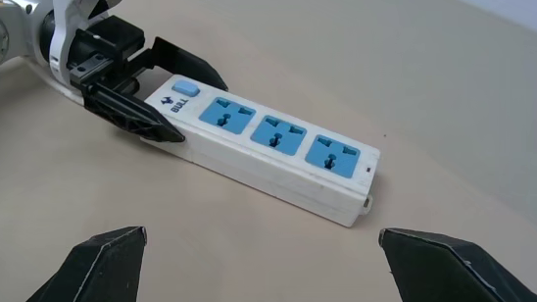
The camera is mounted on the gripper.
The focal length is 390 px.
<question>To place the blue switch at the horizontal centre of the image, should we move it left or right?
(A) left
(B) right</question>
<answer>B</answer>
<question>What camera-frame translation would place the blue switch near (x=182, y=86) exactly where the glossy white power strip near (x=323, y=174) is (left/right, up/down, forward/back)?
(A) 101 millimetres right, 71 millimetres down, 39 millimetres back
(B) 101 millimetres left, 71 millimetres up, 39 millimetres back
(C) 101 millimetres right, 71 millimetres up, 39 millimetres back
(D) 101 millimetres left, 71 millimetres down, 39 millimetres back</question>
<answer>A</answer>
